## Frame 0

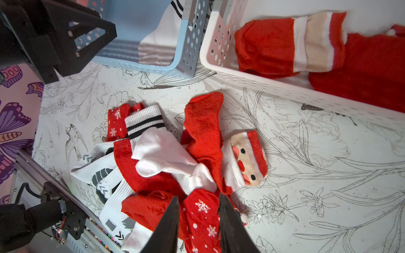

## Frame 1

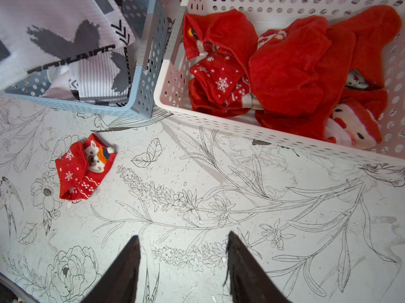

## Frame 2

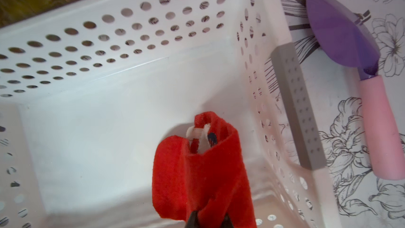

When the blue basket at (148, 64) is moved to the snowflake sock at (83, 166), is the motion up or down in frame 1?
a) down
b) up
a
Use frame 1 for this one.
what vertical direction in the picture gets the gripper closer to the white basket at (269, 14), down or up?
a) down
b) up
b
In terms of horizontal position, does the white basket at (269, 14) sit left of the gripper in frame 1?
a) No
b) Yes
a
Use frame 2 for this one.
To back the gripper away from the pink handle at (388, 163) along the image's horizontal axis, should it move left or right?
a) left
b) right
a
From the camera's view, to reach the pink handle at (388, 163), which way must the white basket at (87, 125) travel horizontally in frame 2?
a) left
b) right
b
